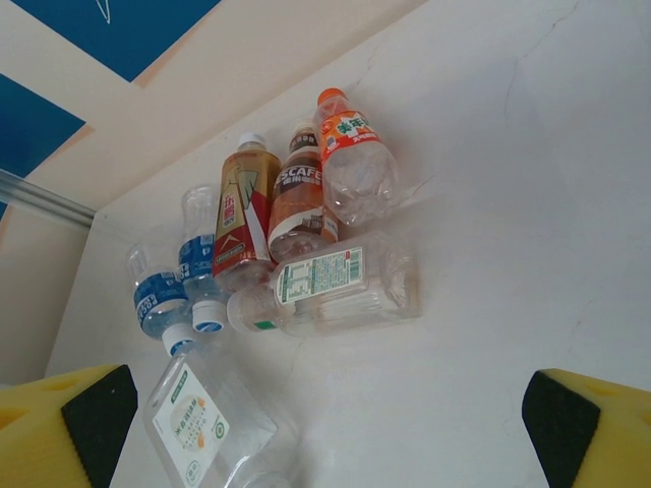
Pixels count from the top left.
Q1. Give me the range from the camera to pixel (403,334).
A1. 28.9 cm

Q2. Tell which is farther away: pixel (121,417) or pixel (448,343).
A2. pixel (448,343)

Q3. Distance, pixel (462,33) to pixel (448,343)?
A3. 28.1 cm

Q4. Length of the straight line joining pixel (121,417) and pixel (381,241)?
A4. 20.8 cm

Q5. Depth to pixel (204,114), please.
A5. 56.9 cm

